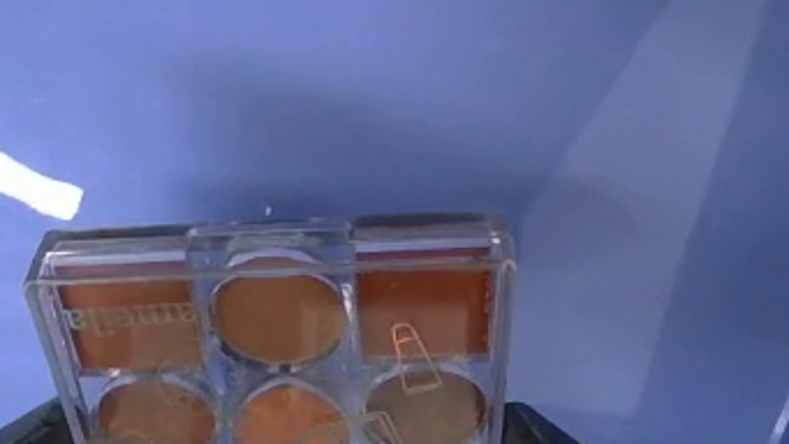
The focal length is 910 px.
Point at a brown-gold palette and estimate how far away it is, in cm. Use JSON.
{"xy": [281, 391], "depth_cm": 12.9}
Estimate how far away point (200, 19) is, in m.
0.146
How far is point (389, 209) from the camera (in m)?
0.161
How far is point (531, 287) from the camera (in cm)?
16.8
